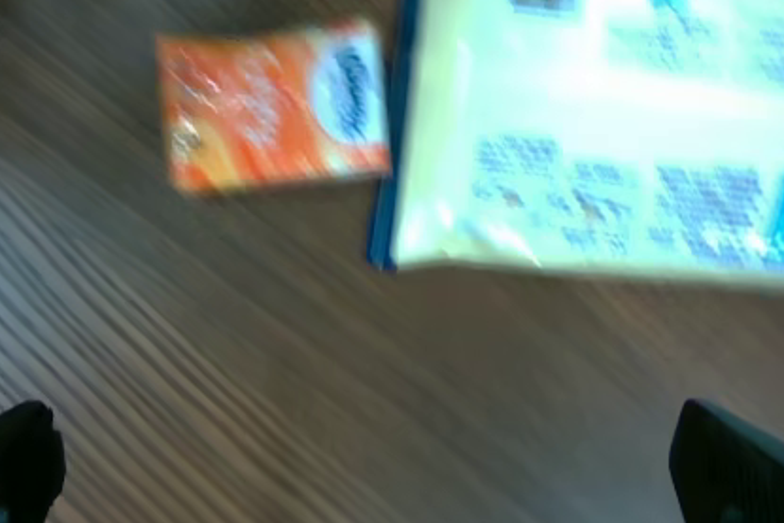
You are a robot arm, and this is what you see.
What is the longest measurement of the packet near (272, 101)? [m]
About 0.079 meters, I think.
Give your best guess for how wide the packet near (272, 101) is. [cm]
That'd be about 5.2 centimeters.
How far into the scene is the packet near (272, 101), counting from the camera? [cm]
Close to 21.6 centimeters.
